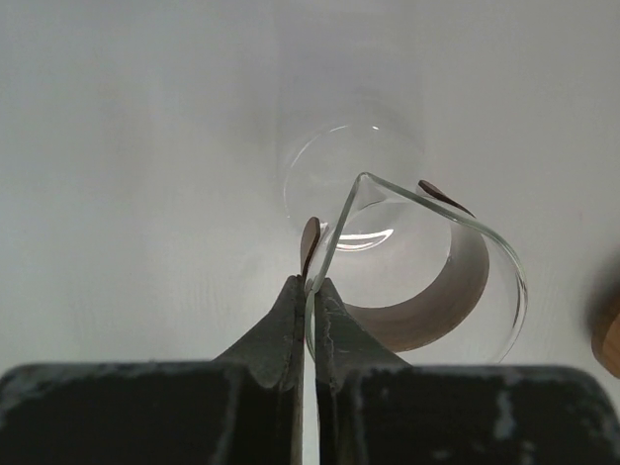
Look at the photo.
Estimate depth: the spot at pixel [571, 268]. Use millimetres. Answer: 310 mm
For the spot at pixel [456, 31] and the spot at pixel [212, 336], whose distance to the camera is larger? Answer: the spot at pixel [212, 336]
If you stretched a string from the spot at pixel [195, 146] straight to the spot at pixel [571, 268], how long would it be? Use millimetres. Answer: 277 mm
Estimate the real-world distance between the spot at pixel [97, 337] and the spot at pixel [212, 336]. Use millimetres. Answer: 73 mm
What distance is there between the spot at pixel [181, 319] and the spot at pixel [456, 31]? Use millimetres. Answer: 241 mm
